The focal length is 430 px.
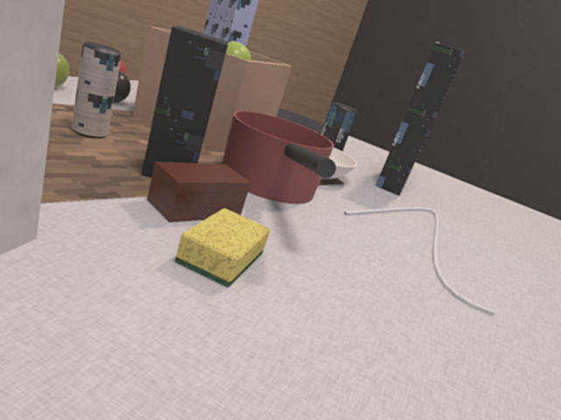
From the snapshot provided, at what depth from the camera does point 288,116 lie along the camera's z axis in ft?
4.46

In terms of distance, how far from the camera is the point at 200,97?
0.56 m

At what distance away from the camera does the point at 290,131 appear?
78.5cm

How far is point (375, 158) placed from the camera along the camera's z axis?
1220 millimetres

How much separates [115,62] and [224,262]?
0.40 metres

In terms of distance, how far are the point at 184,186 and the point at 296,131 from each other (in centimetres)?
34.7

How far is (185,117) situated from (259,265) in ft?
0.75

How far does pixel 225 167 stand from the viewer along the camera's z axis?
1.885 feet

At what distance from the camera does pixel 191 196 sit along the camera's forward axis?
0.50 metres

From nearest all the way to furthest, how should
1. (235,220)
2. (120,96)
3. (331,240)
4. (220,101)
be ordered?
(235,220), (331,240), (220,101), (120,96)

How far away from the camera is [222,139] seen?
808mm

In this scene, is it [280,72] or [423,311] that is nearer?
[423,311]

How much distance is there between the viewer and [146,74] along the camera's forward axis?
815 millimetres

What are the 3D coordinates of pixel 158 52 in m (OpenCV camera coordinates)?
(-0.224, -0.290, 0.796)

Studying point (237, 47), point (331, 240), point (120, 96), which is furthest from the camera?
point (237, 47)

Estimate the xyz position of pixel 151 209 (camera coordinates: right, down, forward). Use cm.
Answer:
(-15.3, 0.0, 51.1)

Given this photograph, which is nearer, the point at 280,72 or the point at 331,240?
the point at 331,240

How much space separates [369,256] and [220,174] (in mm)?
227

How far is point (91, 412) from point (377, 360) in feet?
0.77

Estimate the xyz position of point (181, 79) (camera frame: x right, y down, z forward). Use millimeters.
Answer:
(-126, -165, 547)

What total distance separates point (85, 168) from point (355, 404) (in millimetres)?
434

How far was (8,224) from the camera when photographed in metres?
0.35
